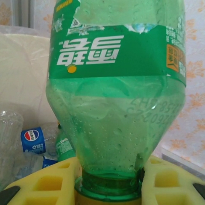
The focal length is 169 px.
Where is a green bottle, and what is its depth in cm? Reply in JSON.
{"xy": [115, 107], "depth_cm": 6.4}
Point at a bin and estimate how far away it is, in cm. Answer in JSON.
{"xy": [8, 72], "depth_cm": 26.6}
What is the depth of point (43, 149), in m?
0.35
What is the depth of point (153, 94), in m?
0.06
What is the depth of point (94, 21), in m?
0.07
